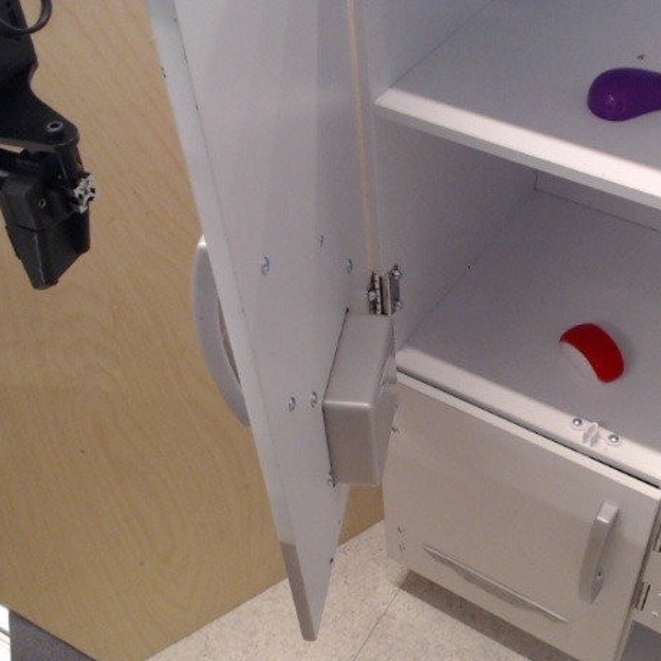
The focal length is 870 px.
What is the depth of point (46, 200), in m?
0.291
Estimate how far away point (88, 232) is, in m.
0.324
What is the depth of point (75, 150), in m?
0.297
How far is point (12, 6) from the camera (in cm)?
28.7
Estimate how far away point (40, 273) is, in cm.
31.1
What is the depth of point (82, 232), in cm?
32.3
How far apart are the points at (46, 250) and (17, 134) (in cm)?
4.3
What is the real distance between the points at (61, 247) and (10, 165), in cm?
3.7
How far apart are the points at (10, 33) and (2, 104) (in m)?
0.025
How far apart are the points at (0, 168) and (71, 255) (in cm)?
4.4
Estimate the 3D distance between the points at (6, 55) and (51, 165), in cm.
4.1
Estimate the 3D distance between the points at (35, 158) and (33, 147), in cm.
1.0
